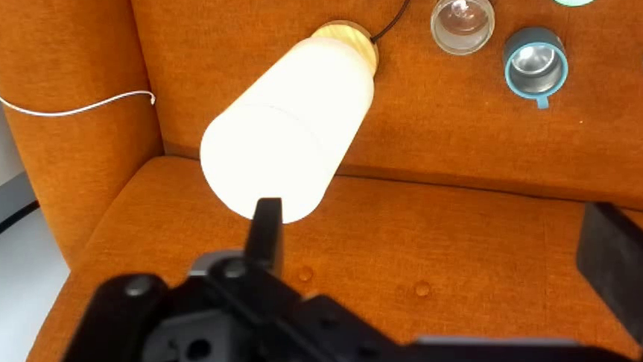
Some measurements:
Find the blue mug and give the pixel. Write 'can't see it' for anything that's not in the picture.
(536, 64)
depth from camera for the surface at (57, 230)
Around 111.6 centimeters
